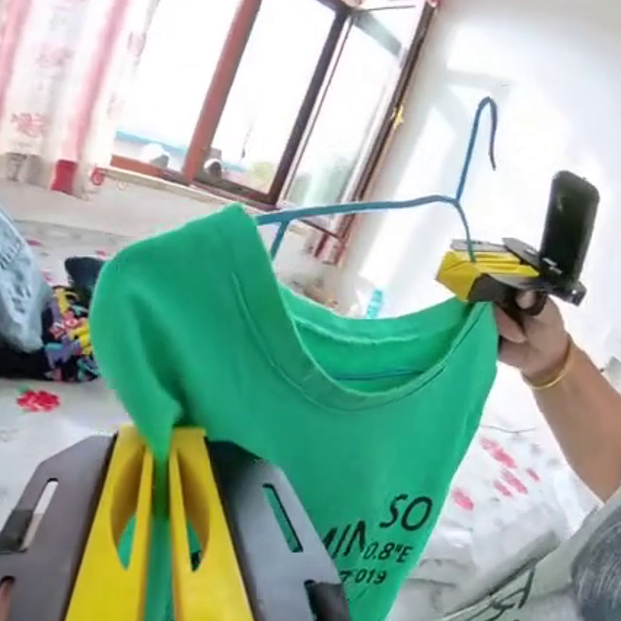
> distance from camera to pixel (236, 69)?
~7.6 ft
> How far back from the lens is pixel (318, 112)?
~8.7 ft
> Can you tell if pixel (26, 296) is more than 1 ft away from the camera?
yes
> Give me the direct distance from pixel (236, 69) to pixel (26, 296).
~7.0 ft
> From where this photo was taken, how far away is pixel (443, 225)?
~7.8 ft
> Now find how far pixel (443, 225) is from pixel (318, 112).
~3.4 ft
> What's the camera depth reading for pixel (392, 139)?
~7.9 ft
